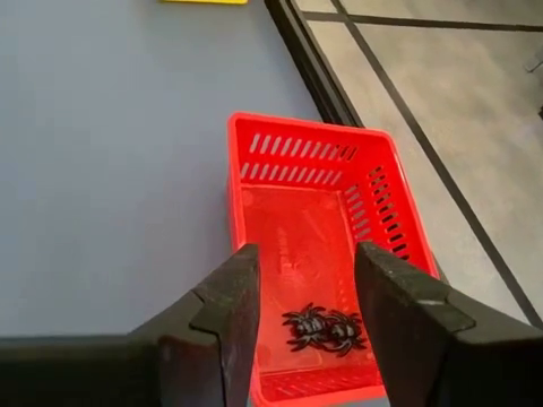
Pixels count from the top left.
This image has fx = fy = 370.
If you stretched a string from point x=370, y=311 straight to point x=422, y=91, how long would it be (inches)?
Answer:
About 80.4 in.
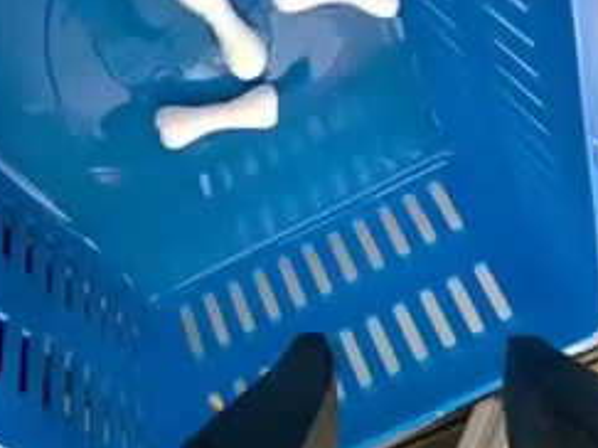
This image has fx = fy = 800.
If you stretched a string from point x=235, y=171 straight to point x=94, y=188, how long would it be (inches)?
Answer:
About 1.2 in.
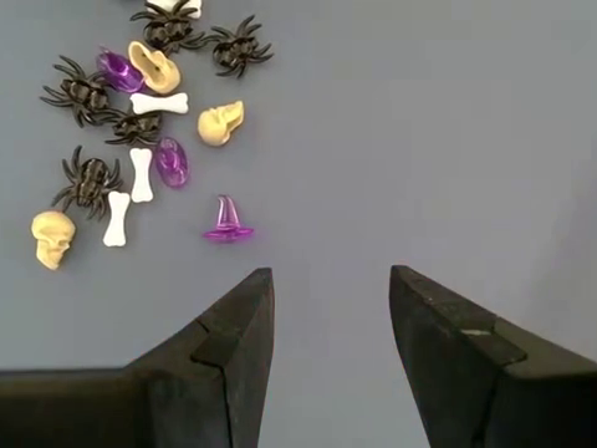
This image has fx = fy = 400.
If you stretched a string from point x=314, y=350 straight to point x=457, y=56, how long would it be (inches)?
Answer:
About 6.6 in.
